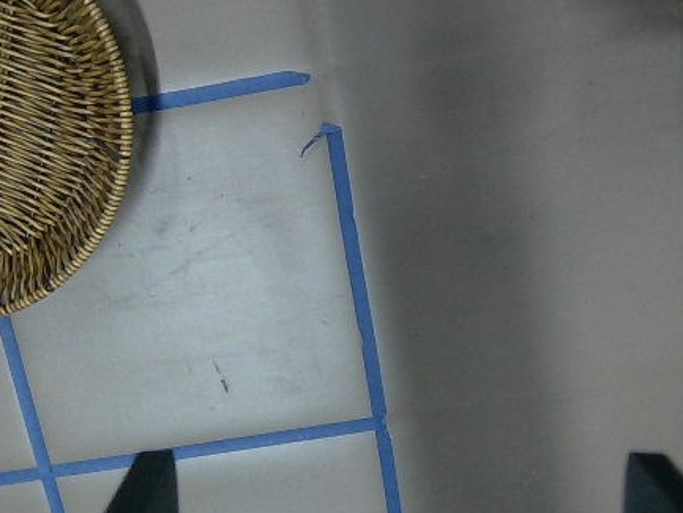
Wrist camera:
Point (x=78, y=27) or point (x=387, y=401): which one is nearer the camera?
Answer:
Point (x=78, y=27), it seems.
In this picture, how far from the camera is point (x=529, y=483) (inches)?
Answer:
Roughly 20.3 inches.
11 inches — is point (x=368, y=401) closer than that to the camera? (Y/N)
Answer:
N
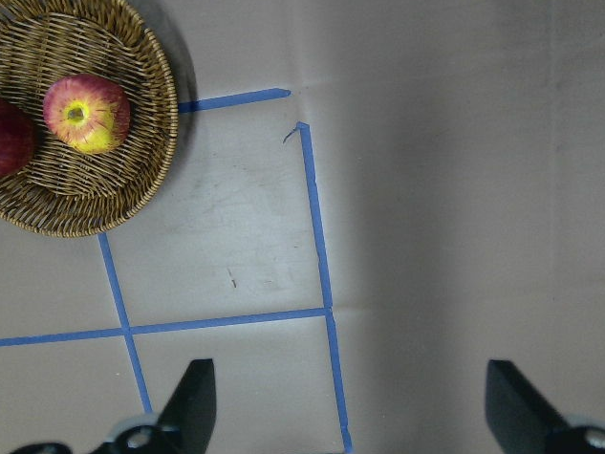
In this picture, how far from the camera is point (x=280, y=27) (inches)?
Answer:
Roughly 16.3 inches.
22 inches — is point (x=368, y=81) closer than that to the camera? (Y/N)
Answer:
Y
